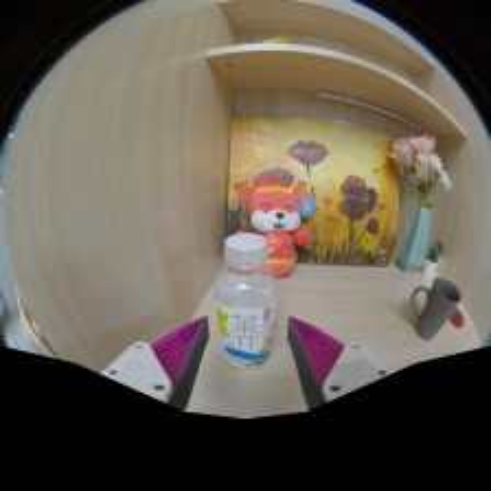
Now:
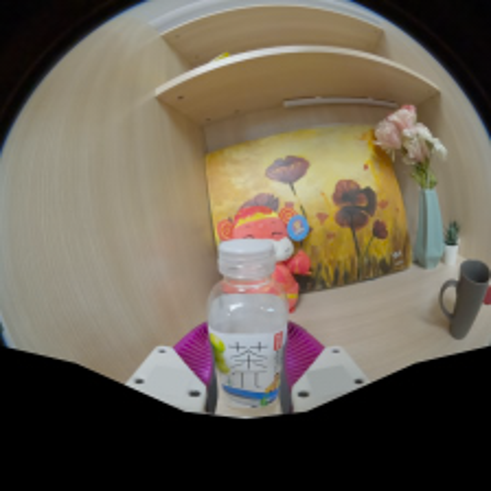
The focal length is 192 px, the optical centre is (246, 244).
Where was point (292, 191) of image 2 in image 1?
[307, 173]
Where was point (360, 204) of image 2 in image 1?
[362, 201]
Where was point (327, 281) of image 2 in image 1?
[319, 257]
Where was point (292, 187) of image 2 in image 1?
[308, 169]
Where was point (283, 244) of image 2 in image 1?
[294, 217]
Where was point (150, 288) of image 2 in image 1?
[178, 235]
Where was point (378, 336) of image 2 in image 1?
[356, 313]
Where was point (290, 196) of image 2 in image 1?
[304, 176]
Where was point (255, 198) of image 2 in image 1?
[273, 170]
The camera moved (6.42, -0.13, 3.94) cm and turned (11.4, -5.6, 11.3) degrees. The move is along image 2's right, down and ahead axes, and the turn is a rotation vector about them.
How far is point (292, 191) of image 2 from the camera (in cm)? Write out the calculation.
In image 1: (307, 173)
Lens distortion: too large to triangulate
Estimated depth ≈ 42.4 cm
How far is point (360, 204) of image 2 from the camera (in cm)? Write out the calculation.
In image 1: (362, 201)
Lens distortion: too large to triangulate
Estimated depth ≈ 38.4 cm
